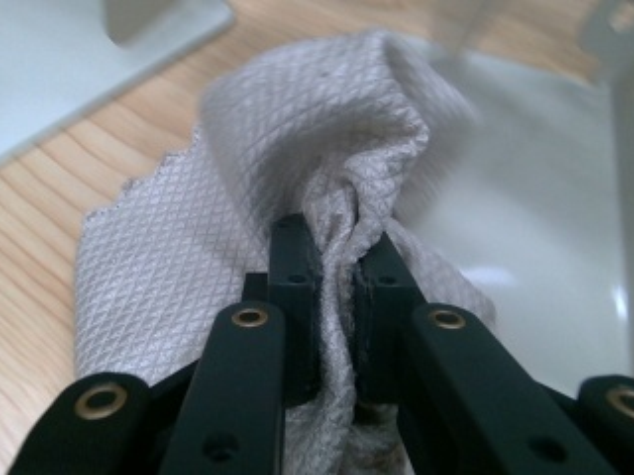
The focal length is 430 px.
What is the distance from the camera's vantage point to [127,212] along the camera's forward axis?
0.343 feet

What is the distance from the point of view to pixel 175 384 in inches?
2.57

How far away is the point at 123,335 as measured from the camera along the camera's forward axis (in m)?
0.089

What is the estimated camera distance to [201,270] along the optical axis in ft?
0.319

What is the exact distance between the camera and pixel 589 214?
143mm

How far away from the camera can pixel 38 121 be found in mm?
139

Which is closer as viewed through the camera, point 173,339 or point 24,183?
point 173,339

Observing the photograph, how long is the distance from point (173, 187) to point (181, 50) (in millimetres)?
77

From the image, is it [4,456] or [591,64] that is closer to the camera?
[4,456]

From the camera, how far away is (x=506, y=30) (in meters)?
0.184

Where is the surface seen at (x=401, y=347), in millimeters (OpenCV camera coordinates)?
(15, 20, 78)

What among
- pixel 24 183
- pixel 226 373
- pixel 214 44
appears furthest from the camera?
pixel 214 44

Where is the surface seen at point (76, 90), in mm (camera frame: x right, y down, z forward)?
(-86, -53, 147)

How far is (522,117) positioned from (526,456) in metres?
0.140

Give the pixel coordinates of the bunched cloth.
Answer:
[266,179]

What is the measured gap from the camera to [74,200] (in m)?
0.127

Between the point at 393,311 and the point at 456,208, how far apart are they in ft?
0.210
